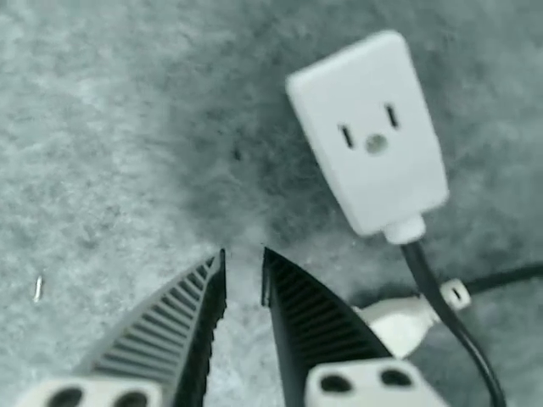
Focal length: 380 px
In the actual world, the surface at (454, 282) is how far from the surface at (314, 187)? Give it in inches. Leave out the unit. 2.4
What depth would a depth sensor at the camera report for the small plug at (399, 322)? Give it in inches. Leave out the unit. 5.2
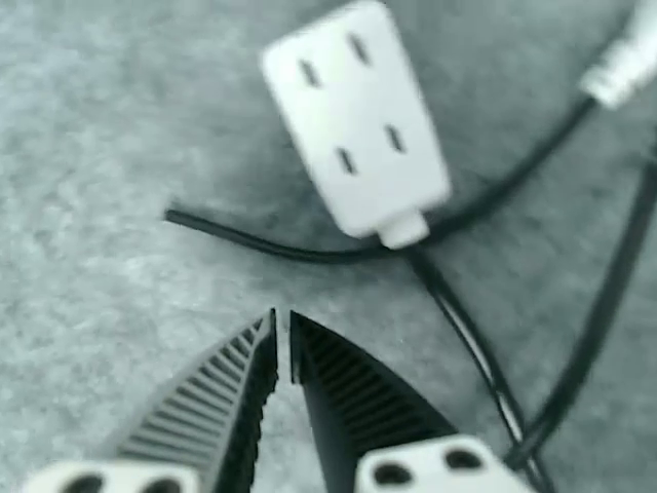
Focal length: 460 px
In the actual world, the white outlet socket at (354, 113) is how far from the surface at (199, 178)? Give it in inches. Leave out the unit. 2.0
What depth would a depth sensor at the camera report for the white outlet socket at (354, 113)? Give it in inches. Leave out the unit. 4.1
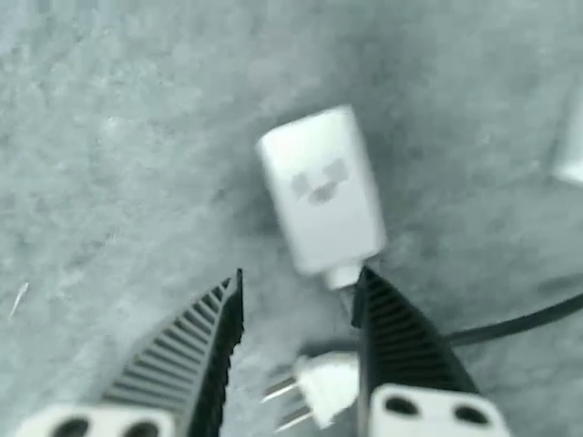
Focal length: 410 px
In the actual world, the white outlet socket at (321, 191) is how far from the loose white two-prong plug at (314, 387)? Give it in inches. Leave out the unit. 2.8
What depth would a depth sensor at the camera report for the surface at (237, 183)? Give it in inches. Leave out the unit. 6.1
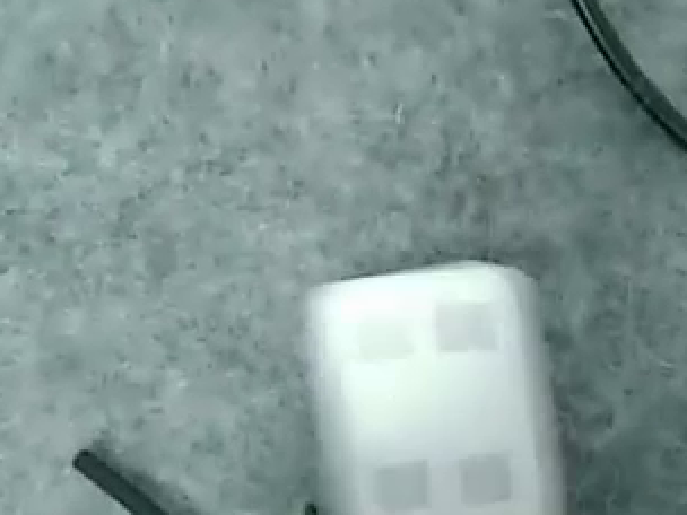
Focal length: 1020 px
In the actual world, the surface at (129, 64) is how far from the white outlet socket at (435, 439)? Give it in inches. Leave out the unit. 3.5
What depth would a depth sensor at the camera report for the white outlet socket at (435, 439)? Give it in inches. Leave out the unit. 5.4
